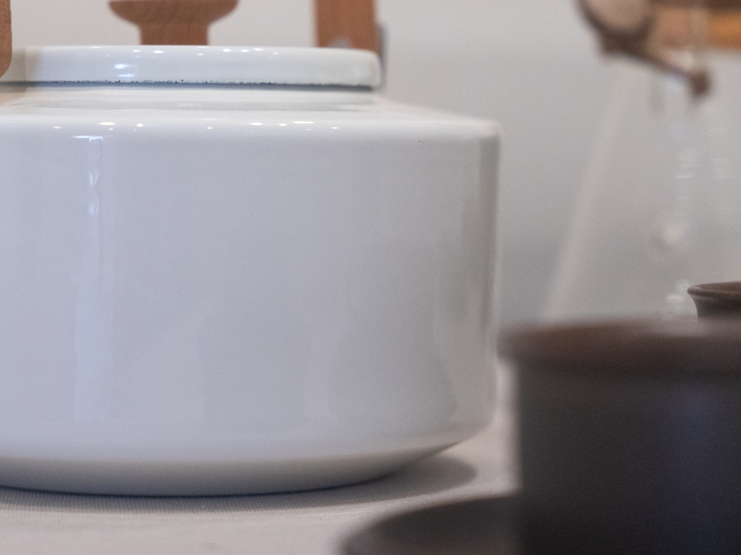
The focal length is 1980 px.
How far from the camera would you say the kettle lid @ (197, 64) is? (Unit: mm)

579 mm.

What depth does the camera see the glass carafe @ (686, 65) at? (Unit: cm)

Roughly 83.3 cm from the viewpoint.

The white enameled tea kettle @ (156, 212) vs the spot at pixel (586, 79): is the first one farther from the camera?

No

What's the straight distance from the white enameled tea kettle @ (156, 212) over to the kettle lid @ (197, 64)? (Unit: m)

Somewhere around 0.052 m.

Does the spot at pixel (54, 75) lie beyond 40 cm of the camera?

Yes

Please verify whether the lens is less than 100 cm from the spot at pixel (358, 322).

Yes

